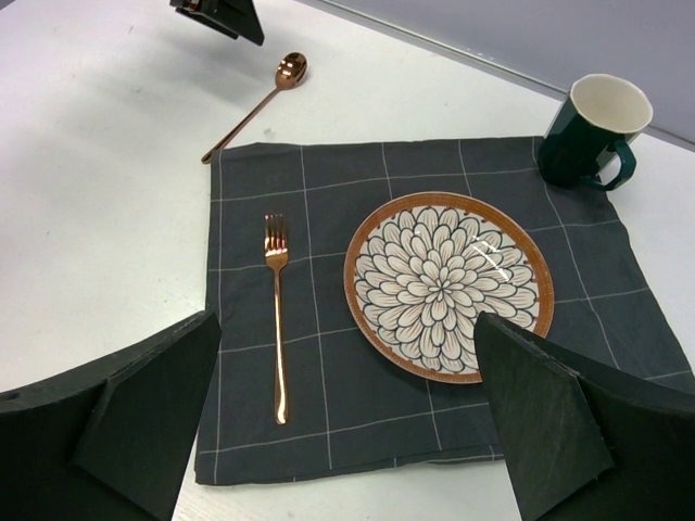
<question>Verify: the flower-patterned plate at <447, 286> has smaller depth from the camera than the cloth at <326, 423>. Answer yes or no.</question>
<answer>no</answer>
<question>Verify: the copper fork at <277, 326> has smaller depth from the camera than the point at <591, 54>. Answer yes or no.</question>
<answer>yes</answer>
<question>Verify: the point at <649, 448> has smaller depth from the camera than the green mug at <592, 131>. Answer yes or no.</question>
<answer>yes</answer>
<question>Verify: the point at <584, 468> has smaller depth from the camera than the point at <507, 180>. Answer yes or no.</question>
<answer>yes</answer>
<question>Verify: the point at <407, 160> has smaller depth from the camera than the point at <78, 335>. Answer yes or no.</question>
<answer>no</answer>
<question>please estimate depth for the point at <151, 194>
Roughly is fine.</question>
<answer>approximately 0.49m</answer>
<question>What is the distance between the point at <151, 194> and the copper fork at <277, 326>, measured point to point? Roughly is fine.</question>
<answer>approximately 0.22m</answer>
